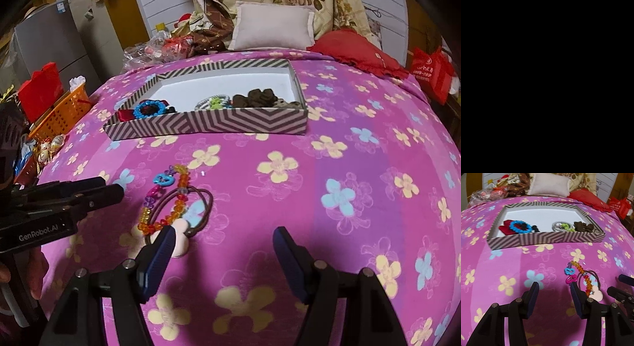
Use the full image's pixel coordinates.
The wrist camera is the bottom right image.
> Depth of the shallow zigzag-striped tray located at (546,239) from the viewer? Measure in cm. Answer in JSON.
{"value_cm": 19.0}
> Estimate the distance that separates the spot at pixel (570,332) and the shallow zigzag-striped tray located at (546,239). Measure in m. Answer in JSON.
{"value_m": 0.194}
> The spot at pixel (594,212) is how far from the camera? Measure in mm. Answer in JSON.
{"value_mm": 436}
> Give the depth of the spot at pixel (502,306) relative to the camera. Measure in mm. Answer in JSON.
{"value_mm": 71}
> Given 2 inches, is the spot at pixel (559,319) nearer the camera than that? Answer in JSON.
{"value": false}
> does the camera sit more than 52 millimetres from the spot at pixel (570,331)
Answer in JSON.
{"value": true}
